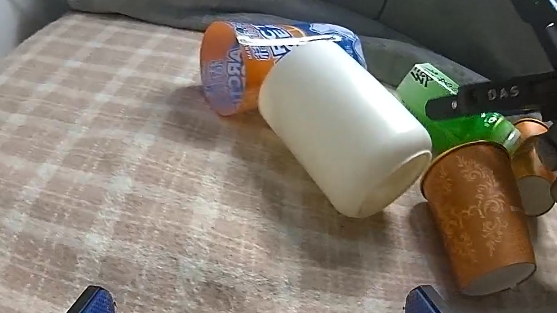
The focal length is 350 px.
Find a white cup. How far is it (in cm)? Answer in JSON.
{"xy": [346, 129], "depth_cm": 17.6}
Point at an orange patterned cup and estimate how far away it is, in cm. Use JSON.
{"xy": [469, 188], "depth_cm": 18.6}
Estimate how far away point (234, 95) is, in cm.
22.0
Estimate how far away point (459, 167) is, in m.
0.195
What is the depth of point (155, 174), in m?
0.191
